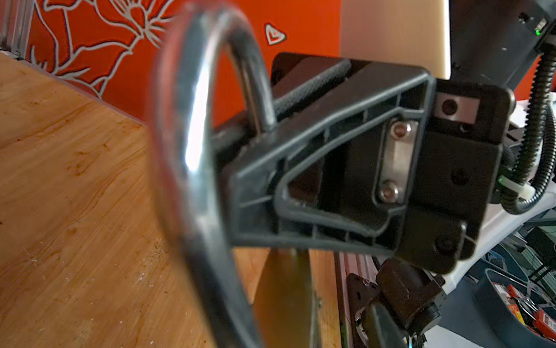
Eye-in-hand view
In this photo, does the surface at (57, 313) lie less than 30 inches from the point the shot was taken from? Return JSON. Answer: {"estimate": true}
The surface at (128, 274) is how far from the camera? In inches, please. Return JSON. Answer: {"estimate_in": 15.1}
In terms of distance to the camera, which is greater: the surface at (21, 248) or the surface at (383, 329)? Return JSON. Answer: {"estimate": "surface at (21, 248)"}
